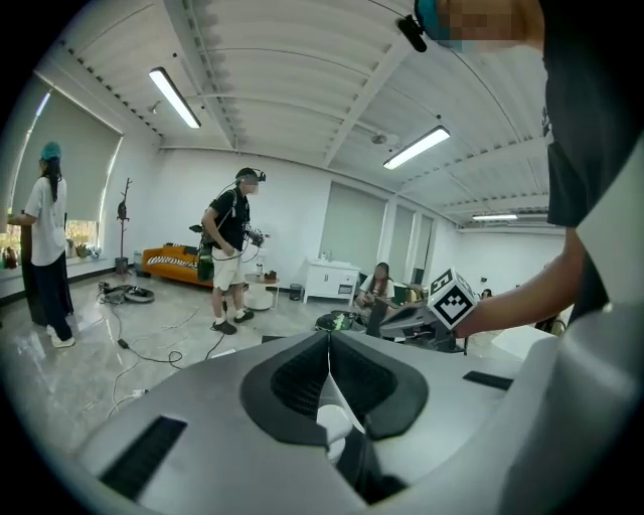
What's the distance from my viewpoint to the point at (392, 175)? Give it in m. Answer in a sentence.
From the viewpoint of this photo, the point at (392, 175) is 3.014 meters away.
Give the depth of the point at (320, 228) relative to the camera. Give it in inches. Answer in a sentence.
From the lens, the point at (320, 228) is about 126.5 inches away.
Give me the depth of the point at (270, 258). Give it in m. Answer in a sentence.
Along the camera's viewing axis, the point at (270, 258) is 2.966 meters out.
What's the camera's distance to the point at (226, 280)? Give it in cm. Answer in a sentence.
In camera coordinates, the point at (226, 280) has a depth of 136.4 centimeters.
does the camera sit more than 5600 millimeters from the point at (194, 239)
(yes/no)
no
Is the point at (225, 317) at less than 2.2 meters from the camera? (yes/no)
yes
